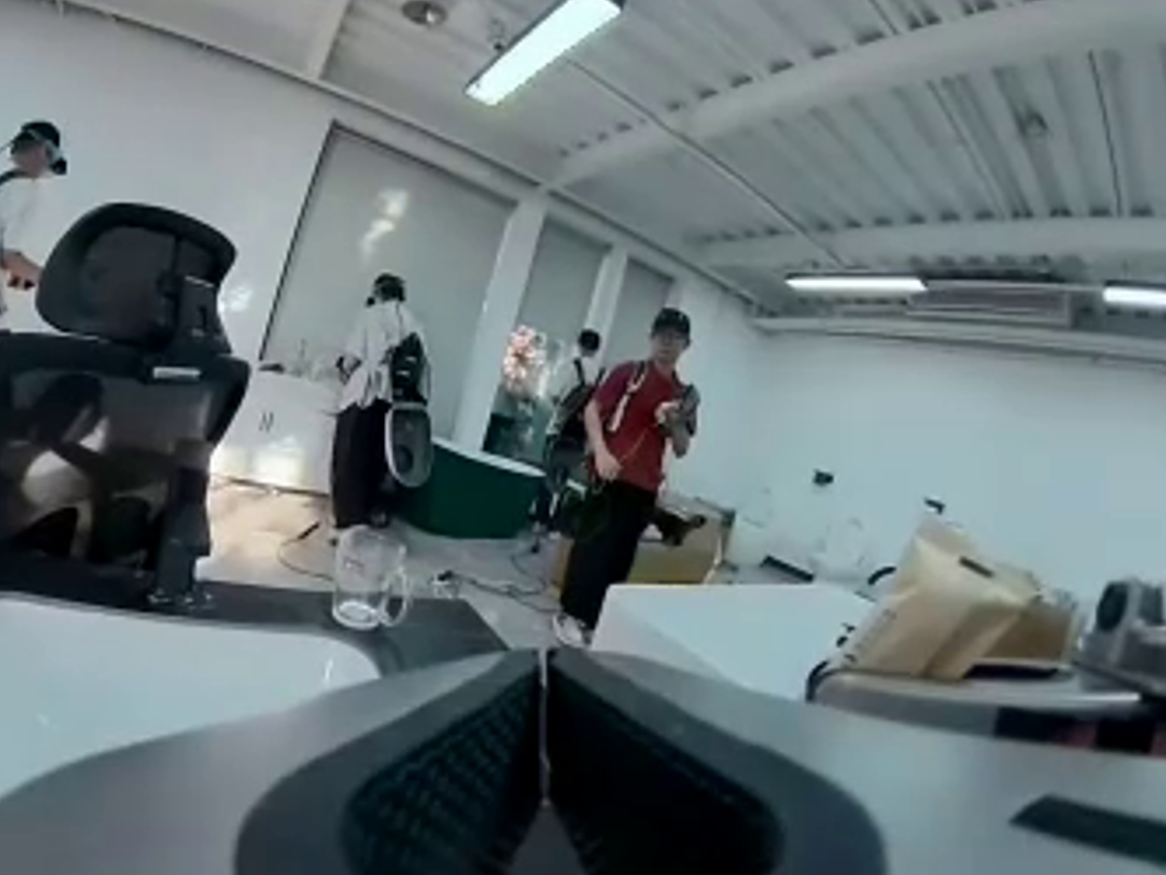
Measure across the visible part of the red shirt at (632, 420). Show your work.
True size ~ 51.5 cm
Endpoints: (619, 475), (646, 363)
Size in pixels = sqrt((646 - 619)**2 + (475 - 363)**2) = 115 px
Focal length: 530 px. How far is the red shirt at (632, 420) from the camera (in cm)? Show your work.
Depth = focal length * true size / size in pixels = 530 * 51.5 / 115 = 237.3 cm
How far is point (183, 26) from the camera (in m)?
2.544
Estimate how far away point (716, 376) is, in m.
5.099
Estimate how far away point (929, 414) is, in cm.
382.3
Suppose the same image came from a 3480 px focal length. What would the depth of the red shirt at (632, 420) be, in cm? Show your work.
Depth = focal length * true size / size in pixels = 3480 * 51.5 / 115 = 1558.4 cm
